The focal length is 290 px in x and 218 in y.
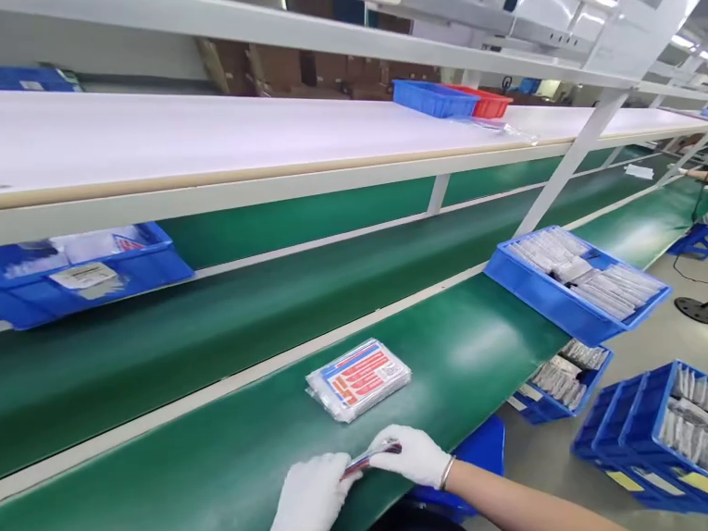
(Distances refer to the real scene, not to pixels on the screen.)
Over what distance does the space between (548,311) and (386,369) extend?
1.791 ft

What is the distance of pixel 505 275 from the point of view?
87.4 cm

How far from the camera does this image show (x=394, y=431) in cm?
45.0

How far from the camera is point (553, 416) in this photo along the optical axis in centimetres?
103.6

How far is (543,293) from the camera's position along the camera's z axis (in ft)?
2.538

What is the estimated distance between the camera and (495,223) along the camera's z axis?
1411 mm

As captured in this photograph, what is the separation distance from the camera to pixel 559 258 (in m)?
0.816

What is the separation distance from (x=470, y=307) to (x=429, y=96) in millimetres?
743

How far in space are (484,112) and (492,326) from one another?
77.0 centimetres

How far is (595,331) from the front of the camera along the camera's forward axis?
66.7cm

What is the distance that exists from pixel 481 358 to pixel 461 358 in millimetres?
55

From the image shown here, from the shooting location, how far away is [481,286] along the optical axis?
3.075 ft

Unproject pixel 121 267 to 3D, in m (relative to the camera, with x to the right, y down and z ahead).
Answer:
(-0.536, 0.007, 0.862)

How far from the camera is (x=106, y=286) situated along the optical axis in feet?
2.850

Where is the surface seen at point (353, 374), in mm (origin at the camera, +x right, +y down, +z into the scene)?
(1, 298, 623)

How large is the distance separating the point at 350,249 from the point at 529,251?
619 mm

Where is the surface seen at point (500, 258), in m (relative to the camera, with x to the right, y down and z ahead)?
(0.465, -0.029, 0.871)
